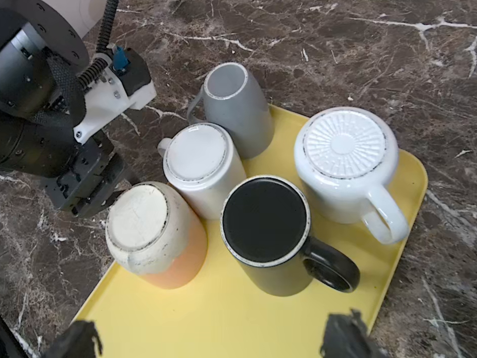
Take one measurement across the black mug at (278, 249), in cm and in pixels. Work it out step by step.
Real span ≈ 6.5 cm
Endpoints: (246, 273), (310, 226)
Apparent span = sqrt((310 - 246)^2 + (273 - 226)^2) = 79 px
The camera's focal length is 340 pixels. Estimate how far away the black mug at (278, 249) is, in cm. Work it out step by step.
Distance from the camera = focal length * real span / apparent span = 340 * 6.5 / 79 = 28.0 cm
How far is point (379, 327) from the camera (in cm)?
31.2
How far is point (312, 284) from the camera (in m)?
0.345
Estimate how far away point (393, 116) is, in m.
0.418
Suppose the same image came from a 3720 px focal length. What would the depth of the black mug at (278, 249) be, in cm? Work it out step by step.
Distance from the camera = focal length * real span / apparent span = 3720 * 6.5 / 79 = 306.1 cm
